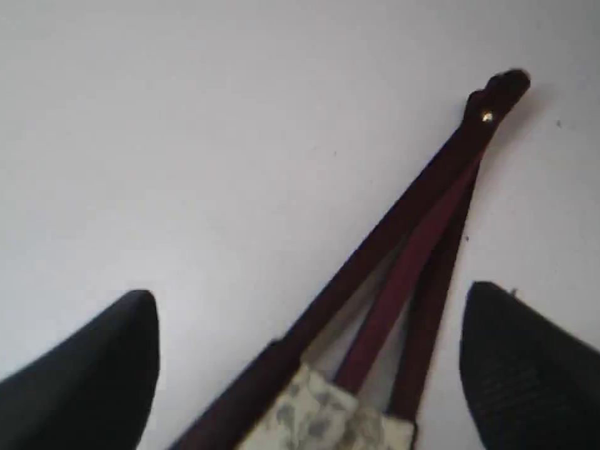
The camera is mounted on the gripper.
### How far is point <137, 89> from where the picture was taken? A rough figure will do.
22 cm or so.

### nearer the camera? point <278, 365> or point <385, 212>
Should be point <278, 365>.

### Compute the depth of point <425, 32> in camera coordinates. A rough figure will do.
The camera is 24 cm from point <425, 32>.

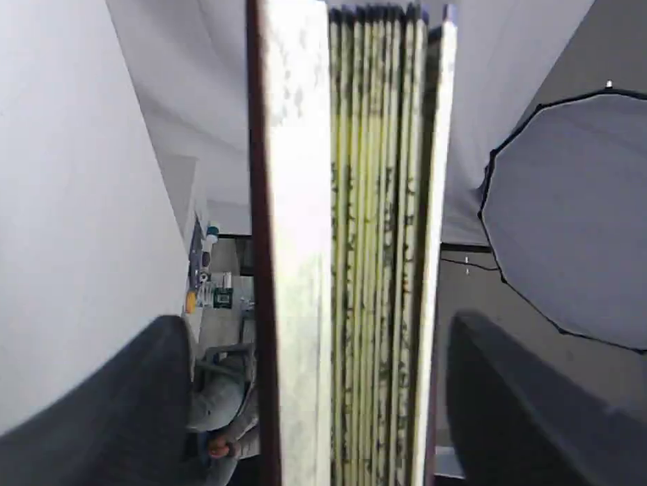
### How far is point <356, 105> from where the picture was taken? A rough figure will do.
14 cm or so.

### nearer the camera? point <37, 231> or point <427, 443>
Should be point <427, 443>.

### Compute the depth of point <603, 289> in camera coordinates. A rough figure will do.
The camera is 194 cm from point <603, 289>.

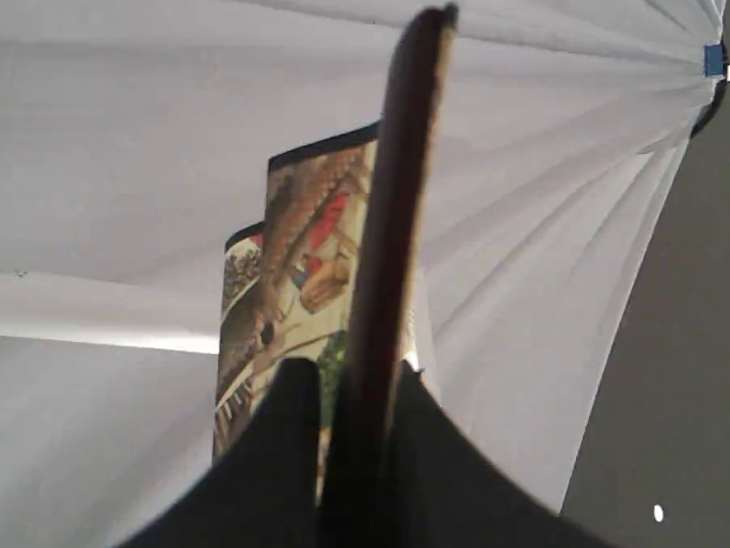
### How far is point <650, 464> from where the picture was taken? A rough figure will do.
239 cm or so.

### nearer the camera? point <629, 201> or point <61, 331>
Should be point <61, 331>.

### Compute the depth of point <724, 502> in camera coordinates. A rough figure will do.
The camera is 248 cm from point <724, 502>.

